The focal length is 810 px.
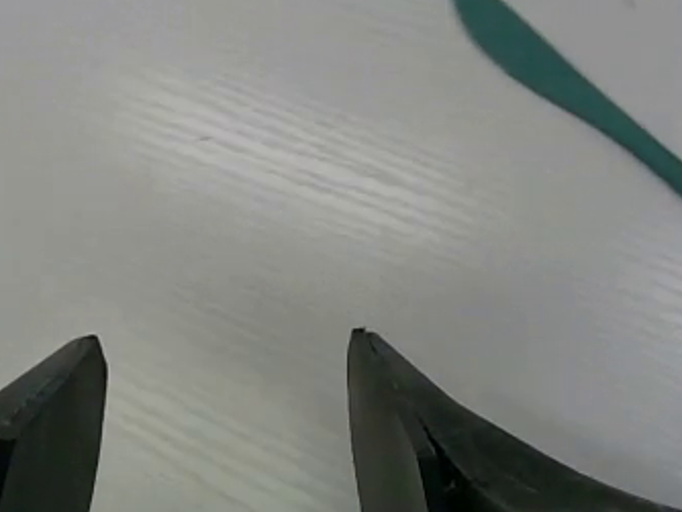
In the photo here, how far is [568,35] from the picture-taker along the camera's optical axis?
0.802 ft

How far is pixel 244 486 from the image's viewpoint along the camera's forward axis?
251mm

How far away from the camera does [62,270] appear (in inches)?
10.71

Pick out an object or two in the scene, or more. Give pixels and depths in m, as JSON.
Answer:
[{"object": "teal knife", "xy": [658, 151], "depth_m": 0.234}]

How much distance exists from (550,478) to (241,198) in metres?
0.19

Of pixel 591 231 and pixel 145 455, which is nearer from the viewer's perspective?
pixel 591 231

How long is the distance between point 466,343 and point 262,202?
0.253 ft

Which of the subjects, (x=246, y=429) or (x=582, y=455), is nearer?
(x=582, y=455)

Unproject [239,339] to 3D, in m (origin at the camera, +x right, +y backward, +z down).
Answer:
(-0.033, -0.256, 0.027)

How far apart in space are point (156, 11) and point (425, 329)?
0.467 feet

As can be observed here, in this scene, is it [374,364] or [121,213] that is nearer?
[374,364]

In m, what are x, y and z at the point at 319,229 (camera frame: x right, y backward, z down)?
(-0.007, -0.254, -0.008)

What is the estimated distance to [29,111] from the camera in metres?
0.28

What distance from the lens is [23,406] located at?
10.2 centimetres

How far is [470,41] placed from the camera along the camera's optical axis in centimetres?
25.0

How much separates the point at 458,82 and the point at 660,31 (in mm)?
57

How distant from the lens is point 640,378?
0.757 ft

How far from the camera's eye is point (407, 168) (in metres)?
0.25
